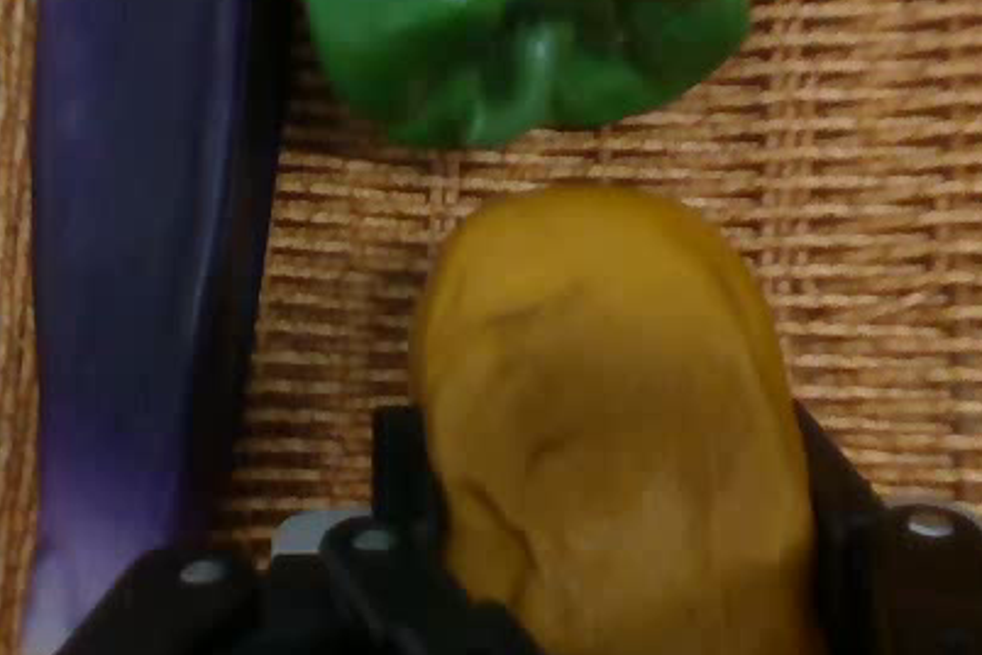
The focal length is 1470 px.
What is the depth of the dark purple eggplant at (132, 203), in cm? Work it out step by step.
Real size ≈ 3.9 cm
Endpoints: (35, 200), (270, 209)
Apparent size = √((270 − 35)² + (209 − 200)²) = 235 px
Distance = focal length × real size ÷ apparent size = 1470 × 3.9 ÷ 235 = 24.4 cm
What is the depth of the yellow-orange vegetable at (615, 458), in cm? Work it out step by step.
Real size ≈ 4.2 cm
Endpoints: (444, 493), (798, 422)
Apparent size = √((798 − 444)² + (493 − 422)²) = 361 px
Distance = focal length × real size ÷ apparent size = 1470 × 4.2 ÷ 361 = 17.1 cm
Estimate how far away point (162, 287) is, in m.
0.235
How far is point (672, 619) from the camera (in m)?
0.158
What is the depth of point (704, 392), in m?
0.170
